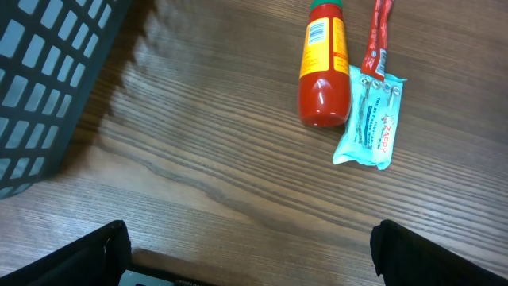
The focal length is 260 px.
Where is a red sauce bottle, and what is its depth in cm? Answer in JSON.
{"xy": [325, 84], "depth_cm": 28.2}
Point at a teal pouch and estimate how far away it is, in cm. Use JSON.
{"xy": [366, 144], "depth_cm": 30.8}
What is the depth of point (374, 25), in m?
0.33
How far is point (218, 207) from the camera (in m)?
0.33
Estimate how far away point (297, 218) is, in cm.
32.8
